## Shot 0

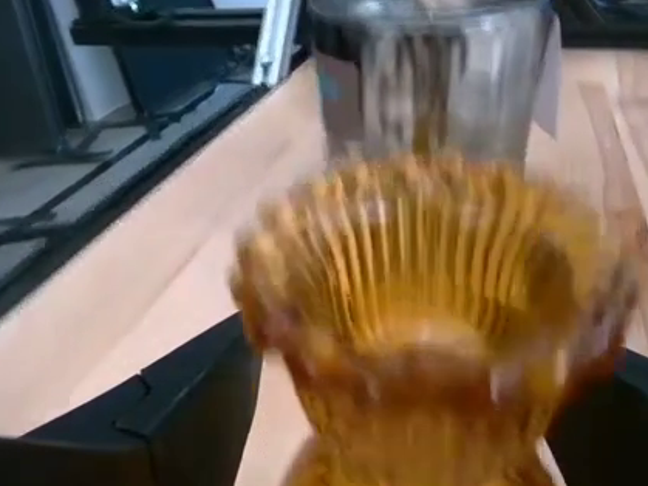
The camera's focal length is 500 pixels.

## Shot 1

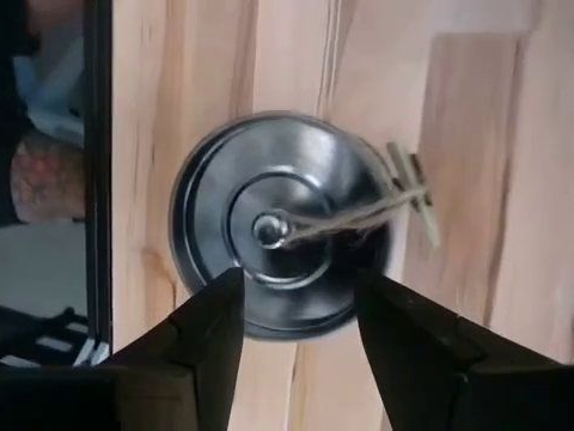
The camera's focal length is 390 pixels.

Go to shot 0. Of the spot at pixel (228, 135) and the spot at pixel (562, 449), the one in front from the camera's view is the spot at pixel (562, 449).
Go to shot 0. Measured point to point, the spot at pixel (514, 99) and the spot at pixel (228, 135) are 19.9 cm apart.
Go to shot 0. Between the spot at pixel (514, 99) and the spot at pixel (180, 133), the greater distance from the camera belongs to the spot at pixel (180, 133).
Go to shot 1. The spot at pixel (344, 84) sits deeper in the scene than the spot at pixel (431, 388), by 12.9 cm.
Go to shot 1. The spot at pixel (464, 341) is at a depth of 6.6 cm.
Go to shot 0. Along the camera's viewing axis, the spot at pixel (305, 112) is 33.3 cm out.
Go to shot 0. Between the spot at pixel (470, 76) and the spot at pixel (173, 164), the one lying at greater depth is the spot at pixel (173, 164).
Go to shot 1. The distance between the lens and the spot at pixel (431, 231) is 19.4 cm.
